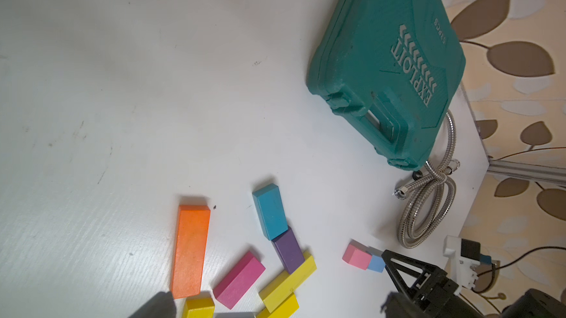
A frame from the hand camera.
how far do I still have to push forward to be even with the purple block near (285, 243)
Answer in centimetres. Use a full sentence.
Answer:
The forward offset of the purple block near (285, 243) from the gripper's fingertips along the approach axis is 16cm.
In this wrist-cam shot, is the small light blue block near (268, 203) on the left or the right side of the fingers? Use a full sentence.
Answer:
To reach the small light blue block near (268, 203), the hand has to go left.
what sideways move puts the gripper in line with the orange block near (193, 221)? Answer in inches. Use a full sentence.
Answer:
The left/right displacement of the orange block near (193, 221) relative to the tool tip is 3in to the left.
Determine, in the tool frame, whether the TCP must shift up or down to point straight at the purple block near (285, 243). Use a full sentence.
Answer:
In the end effector's frame, pointing straight at the purple block near (285, 243) requires the gripper to move down.
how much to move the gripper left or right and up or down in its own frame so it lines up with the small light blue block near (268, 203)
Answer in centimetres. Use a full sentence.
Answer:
To center the small light blue block near (268, 203) on the tool axis, the gripper moves 1cm to the left and 5cm down.
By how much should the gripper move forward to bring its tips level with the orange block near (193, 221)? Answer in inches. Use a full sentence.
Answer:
Looking down the gripper's axis, the fingertips are behind the orange block near (193, 221) by 4in.
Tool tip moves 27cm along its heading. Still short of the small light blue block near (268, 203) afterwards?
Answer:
No.
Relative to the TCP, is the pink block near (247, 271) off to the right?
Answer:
No.
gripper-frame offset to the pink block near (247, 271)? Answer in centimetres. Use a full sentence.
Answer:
Using the gripper's own axes, the move from the fingertips to the pink block near (247, 271) is 4cm to the left, 12cm down and 12cm forward.
